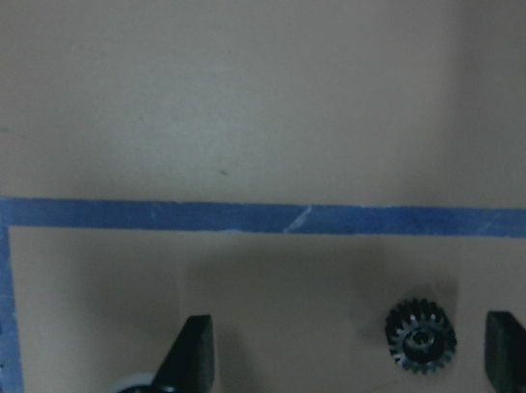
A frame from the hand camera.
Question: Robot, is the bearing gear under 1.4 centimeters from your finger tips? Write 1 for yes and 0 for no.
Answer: 0

